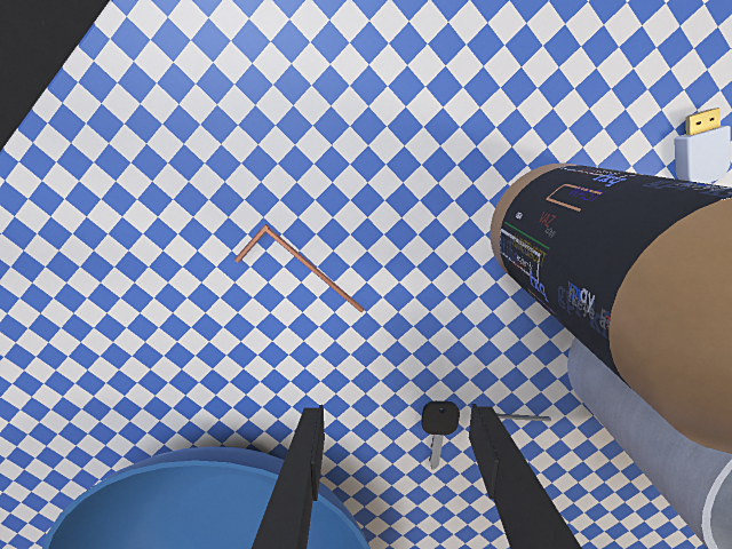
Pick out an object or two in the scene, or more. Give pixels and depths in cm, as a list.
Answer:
- plug [703, 148]: 19.7 cm
- hex key [299, 257]: 21.6 cm
- bottle [633, 280]: 10.9 cm

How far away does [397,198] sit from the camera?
21.0 cm

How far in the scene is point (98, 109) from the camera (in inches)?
7.58

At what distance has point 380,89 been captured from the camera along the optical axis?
19.3 centimetres

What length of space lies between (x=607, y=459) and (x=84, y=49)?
0.37 meters

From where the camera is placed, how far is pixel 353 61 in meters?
0.19

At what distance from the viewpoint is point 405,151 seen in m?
0.20

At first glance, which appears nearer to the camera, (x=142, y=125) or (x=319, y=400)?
(x=142, y=125)

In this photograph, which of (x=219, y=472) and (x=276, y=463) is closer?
(x=276, y=463)

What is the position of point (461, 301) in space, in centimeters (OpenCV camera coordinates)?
(5.3, 1.5, 23.0)

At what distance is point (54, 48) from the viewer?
0.92 metres

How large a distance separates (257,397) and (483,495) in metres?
0.16

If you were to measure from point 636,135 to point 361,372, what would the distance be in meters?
0.19

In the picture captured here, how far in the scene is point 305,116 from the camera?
0.20 metres

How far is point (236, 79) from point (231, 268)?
0.09 m

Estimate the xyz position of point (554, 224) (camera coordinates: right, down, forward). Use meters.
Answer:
(0.070, -0.018, 0.155)

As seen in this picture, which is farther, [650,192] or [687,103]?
[687,103]

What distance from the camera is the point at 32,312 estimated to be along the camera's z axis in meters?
0.22
